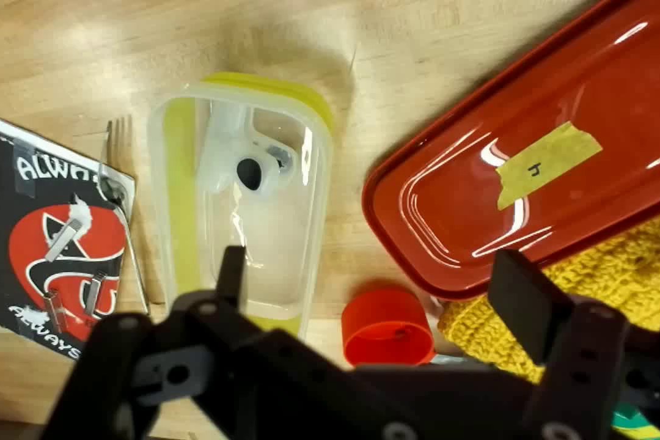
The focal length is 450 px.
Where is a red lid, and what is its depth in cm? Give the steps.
Position in the image: (596, 80)
Edge pixels: (497, 76), (610, 235)
Span in the image = √((610 - 497)² + (235 - 76)²) = 195 px
Actual span ≈ 11.6 cm
Depth = focal length × actual span / span in the image = 450 × 11.6 / 195 = 26.8 cm
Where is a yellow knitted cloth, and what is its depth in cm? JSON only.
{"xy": [623, 272], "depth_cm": 27.6}
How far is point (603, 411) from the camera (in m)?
0.074
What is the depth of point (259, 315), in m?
0.414
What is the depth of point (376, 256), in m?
0.370
